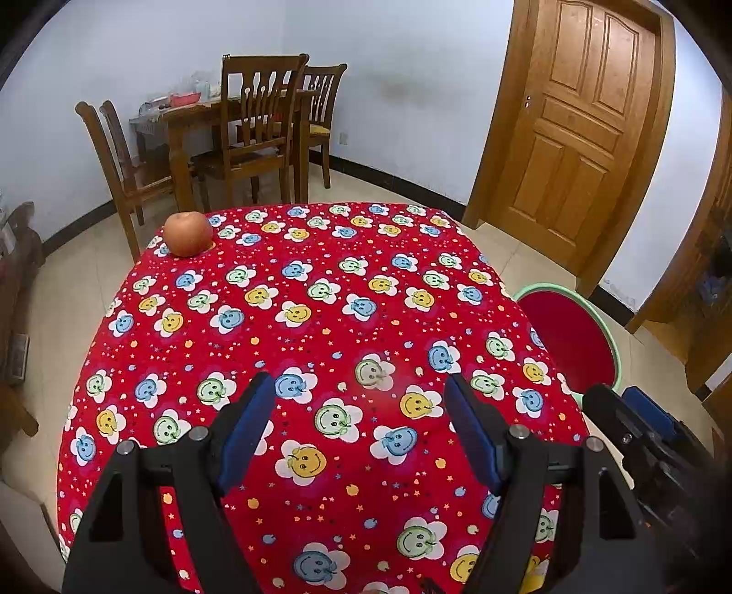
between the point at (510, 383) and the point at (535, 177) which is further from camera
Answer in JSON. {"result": "point at (535, 177)"}
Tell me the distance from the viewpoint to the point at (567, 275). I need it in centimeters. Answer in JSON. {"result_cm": 148.4}
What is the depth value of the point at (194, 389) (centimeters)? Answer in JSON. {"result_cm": 21.2}
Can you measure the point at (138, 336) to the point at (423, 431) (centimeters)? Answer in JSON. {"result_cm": 30.7}
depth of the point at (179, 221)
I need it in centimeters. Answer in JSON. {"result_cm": 32.1}
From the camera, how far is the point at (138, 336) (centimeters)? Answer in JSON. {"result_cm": 23.7}
